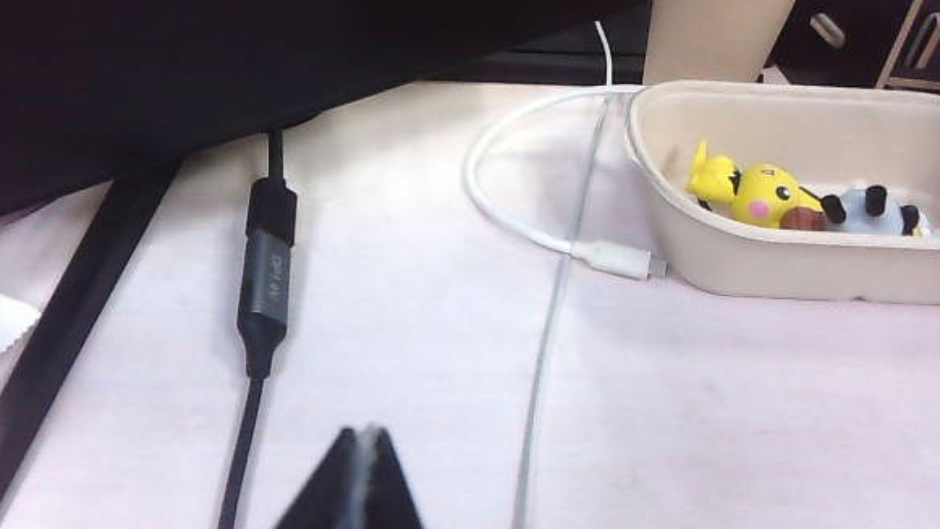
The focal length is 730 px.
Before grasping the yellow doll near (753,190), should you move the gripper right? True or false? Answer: True
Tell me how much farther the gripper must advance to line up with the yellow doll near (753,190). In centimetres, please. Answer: Roughly 21.2 cm
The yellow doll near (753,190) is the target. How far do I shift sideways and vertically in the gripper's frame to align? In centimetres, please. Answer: Right: 14.5 cm; down: 8.9 cm
